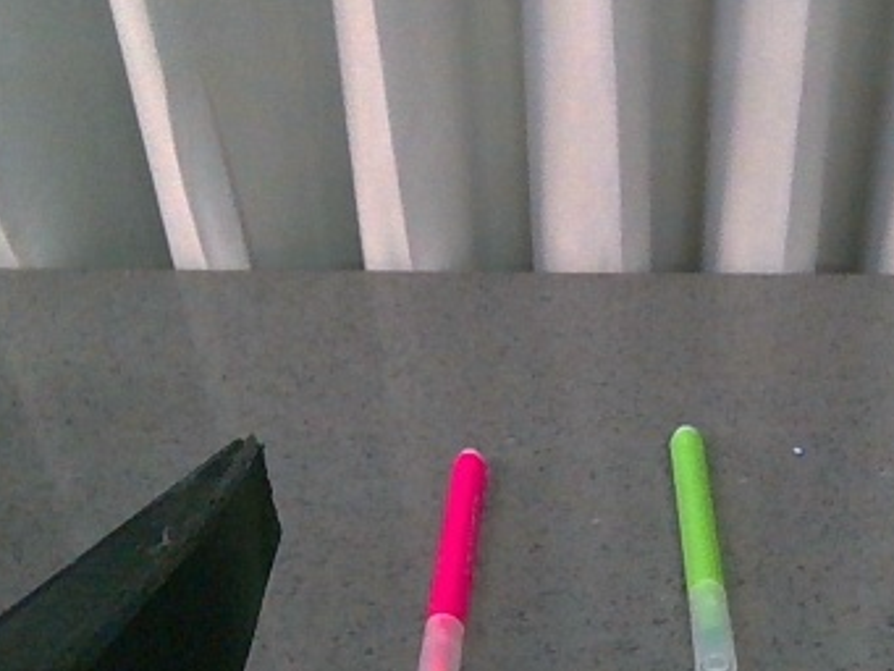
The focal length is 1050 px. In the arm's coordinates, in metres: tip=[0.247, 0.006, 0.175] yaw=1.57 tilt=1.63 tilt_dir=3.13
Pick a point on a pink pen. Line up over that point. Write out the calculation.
Pink pen: pixel (467, 491)
Where the gripper would land: below the picture
Offset right in the picture ≈ -0.073 m
Offset up in the picture ≈ 0.293 m
Picture right, in the arm's axes = (cos(yaw), sin(yaw)) = (cos(1.57), sin(1.57)) = (0.001, 1.000)
Picture up, in the arm's axes = (-sin(yaw), cos(yaw)) = (-1.000, 0.001)
Move = offset right × picture right + offset up × picture up = -0.073 × (0.001, 1.000) + 0.293 × (-1.000, 0.001) = (-0.293, -0.073) m
Target = tip + move = (0.247, 0.006) + (-0.293, -0.073) = (-0.046, -0.067) m
Distance to move = √((-0.293)² + (-0.073)²) = 0.302 m
Already lined up (within 0.02 m)? 0.302 ≥ 0.02, so no
